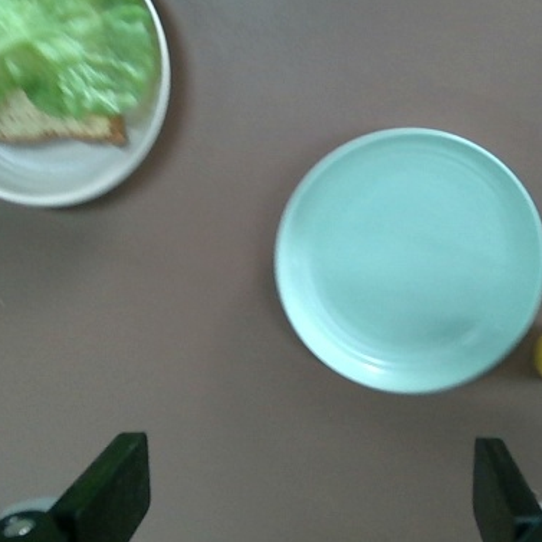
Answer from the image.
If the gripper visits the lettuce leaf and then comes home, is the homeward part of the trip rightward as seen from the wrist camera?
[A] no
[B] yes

B

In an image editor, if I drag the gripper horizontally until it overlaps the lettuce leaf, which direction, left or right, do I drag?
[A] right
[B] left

B

